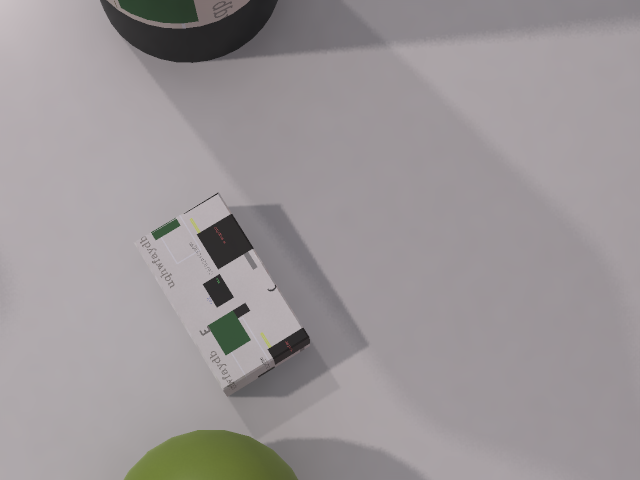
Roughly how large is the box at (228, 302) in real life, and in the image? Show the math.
True span: about 7.7 cm
Edge pixels: (177, 217), (269, 369)
Span in the image = sqrt((269 - 177)^2 + (369 - 217)^2) = 178 px
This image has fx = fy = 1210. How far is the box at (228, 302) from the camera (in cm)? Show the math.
Distance from the camera = focal length * true span / span in the image = 1210 * 7.7 / 178 = 52.3 cm
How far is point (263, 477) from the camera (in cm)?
46.0
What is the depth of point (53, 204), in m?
0.552
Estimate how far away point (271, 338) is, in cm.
51.2
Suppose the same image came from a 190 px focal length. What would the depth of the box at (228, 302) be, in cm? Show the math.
Distance from the camera = focal length * true span / span in the image = 190 * 7.7 / 178 = 8.2 cm
